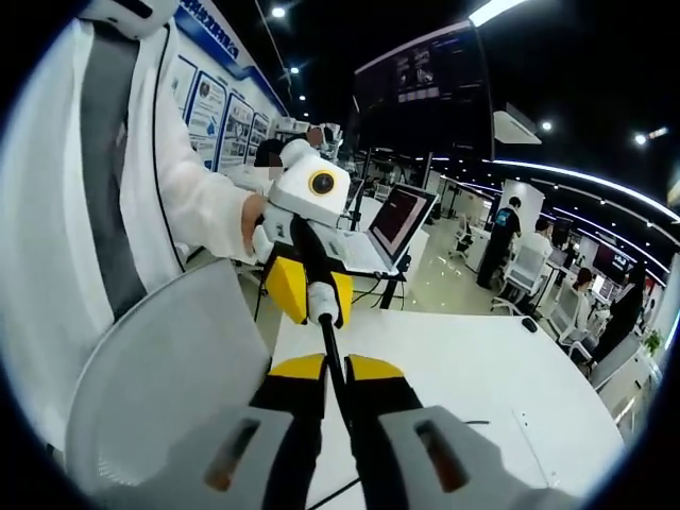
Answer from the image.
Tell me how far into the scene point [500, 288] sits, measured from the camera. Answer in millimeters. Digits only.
2967
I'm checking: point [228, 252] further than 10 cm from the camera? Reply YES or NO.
YES
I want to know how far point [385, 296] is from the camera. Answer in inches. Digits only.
32.1
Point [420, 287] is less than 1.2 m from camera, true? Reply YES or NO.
NO
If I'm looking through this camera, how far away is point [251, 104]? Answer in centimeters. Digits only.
225.9
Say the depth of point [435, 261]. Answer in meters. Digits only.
3.767
